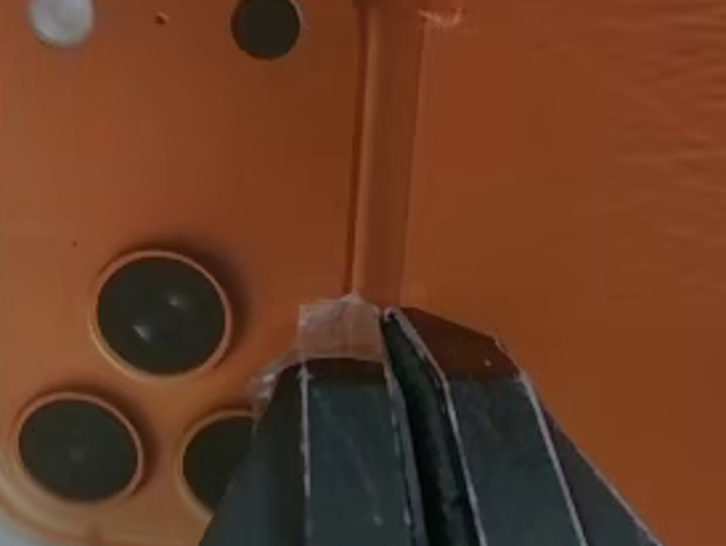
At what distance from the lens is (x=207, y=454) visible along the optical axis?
4.70 inches

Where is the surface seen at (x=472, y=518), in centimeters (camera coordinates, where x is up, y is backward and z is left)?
(-1.5, -6.6, -0.7)

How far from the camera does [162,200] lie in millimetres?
110

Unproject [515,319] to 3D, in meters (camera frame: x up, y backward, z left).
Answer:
(-0.005, -0.109, -0.015)

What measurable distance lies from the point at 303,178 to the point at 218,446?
0.034 m

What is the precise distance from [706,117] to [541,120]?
15mm

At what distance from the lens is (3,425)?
12.0cm

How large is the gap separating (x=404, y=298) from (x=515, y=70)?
2.6cm

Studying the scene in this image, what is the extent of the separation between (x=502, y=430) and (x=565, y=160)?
0.125 ft

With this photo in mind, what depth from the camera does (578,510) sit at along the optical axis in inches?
2.69

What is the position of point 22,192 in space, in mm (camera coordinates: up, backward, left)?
(9, -111, 37)

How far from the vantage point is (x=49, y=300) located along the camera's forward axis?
4.55 inches

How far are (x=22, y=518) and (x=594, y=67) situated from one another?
8.3 centimetres

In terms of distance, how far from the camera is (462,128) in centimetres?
10.3

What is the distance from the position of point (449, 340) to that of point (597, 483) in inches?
0.91

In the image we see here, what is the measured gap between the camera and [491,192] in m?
0.105

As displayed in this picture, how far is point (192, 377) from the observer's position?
0.117 m

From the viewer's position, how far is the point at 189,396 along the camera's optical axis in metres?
0.118
